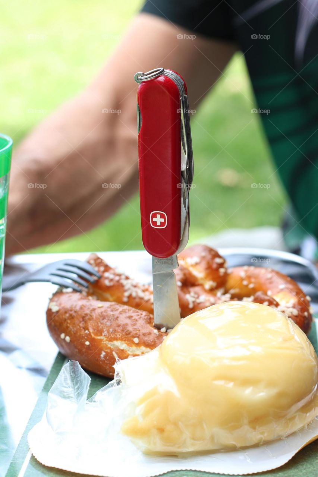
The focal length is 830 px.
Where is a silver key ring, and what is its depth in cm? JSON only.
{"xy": [148, 75], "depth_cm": 36.2}
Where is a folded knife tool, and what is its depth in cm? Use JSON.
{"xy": [163, 182], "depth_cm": 37.5}
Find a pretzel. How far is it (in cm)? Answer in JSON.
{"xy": [132, 306], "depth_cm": 43.6}
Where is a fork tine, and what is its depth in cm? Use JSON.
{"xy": [78, 272], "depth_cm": 44.3}
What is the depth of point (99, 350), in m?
0.400
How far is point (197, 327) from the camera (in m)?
0.363
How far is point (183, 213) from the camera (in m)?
0.381
